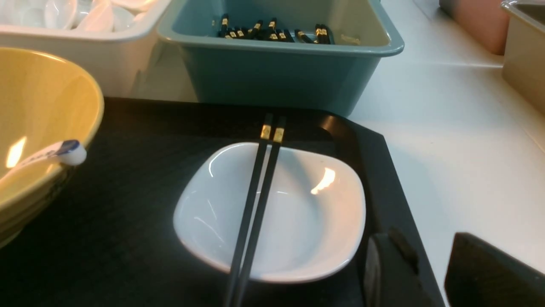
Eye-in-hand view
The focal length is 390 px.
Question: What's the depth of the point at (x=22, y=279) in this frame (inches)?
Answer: 9.7 in

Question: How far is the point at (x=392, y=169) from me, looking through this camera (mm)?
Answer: 318 mm

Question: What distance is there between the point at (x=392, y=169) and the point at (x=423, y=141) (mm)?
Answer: 100 mm

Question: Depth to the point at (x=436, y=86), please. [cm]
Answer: 48.9 cm

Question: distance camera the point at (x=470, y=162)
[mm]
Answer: 373 mm

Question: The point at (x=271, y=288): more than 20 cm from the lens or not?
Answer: yep

